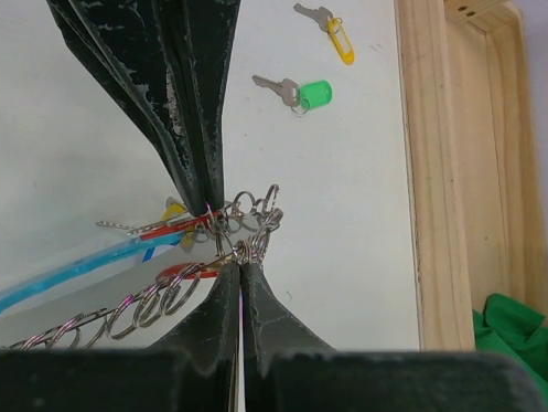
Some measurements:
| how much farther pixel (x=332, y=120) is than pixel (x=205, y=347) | 35.1 cm |
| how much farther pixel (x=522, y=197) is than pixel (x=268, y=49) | 22.8 cm |
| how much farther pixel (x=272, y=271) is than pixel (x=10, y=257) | 11.9 cm |
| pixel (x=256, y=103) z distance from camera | 36.8 cm |
